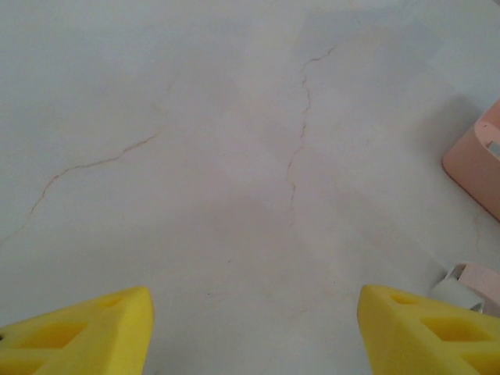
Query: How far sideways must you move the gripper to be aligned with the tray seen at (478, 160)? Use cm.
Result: 18.5 cm right
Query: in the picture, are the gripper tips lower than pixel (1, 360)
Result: no
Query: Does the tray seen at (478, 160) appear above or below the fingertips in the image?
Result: above
